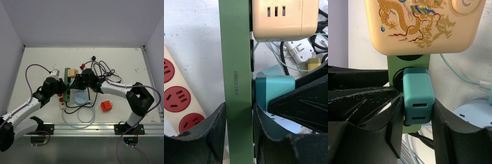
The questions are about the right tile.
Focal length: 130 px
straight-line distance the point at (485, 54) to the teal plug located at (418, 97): 12.6 centimetres
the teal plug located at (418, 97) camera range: 11.4 centimetres
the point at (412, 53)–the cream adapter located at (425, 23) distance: 2.3 centimetres
